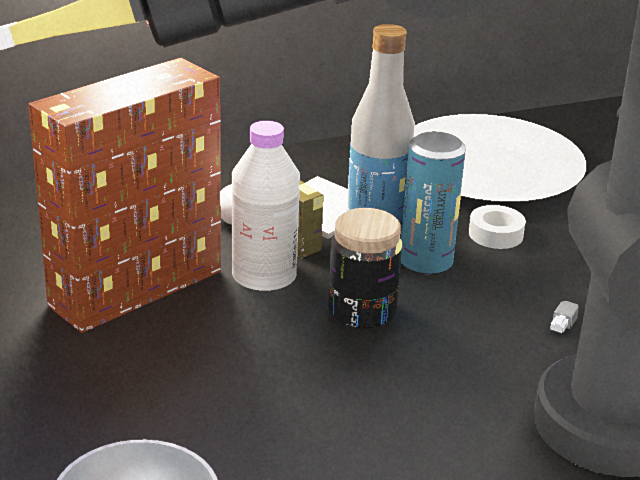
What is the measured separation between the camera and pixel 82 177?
3.279 ft

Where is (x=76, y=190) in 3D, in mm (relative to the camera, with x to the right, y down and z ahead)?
(-202, -41, 1001)

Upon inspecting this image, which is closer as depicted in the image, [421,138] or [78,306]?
[78,306]

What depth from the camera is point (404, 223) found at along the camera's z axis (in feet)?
3.815

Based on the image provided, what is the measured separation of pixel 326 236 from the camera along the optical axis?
1.228 metres

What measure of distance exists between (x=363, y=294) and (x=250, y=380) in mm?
129

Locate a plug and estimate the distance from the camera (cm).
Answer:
(564, 316), 110.1 cm

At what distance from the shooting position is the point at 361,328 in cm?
109.5

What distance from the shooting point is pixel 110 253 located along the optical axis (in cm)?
105.6

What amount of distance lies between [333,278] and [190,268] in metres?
0.144

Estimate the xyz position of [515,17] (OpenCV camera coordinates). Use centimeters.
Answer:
(23.9, -27.2, 147.2)

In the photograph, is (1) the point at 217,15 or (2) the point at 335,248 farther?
(2) the point at 335,248

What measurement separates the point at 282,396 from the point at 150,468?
0.159 metres

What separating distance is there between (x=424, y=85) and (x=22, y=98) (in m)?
0.484

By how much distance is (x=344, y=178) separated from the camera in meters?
1.340

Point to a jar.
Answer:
(365, 268)

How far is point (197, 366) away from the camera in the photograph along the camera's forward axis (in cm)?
103.7

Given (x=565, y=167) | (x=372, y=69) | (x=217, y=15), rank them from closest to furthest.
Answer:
(x=217, y=15)
(x=372, y=69)
(x=565, y=167)

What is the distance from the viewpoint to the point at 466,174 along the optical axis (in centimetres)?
135.1
